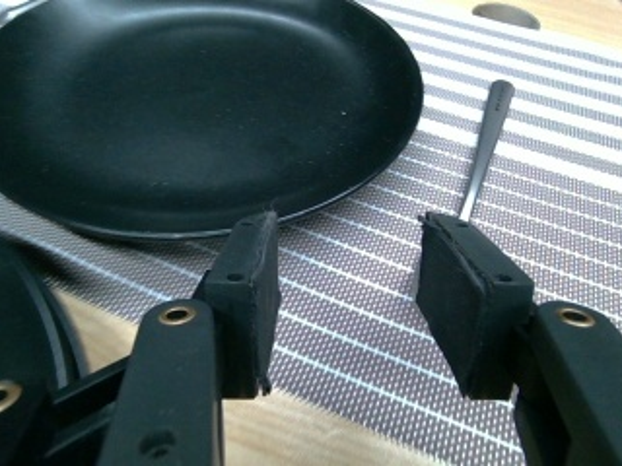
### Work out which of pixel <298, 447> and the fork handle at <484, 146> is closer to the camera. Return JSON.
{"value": "pixel <298, 447>"}

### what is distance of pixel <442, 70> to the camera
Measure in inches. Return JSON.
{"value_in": 10.2}

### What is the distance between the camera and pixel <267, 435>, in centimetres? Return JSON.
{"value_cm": 13.0}

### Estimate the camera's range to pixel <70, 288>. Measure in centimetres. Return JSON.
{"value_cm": 15.7}

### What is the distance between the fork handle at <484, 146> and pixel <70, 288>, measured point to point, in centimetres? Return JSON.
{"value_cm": 19.4}

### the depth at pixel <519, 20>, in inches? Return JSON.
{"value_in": 12.2}

